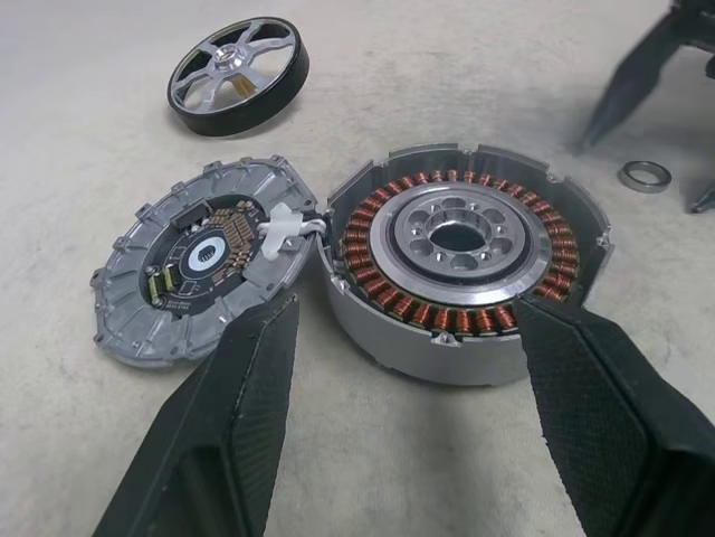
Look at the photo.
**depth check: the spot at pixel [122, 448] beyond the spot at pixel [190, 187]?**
Nope

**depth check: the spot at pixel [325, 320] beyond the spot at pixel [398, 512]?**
Yep

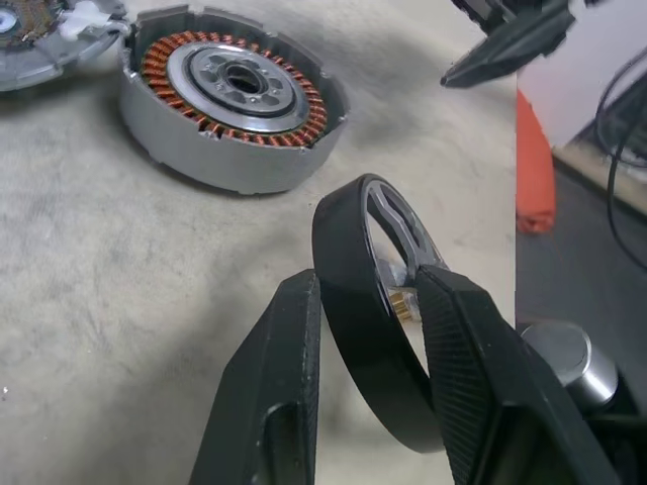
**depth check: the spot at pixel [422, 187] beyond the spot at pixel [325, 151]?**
Yep

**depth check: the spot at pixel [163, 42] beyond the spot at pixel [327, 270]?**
Yep

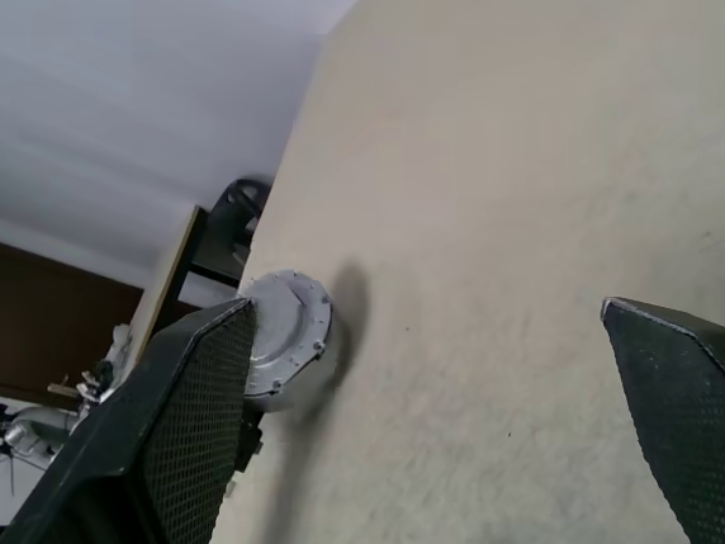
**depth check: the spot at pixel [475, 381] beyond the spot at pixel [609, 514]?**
Yep

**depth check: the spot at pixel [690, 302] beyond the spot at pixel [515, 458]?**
Nope

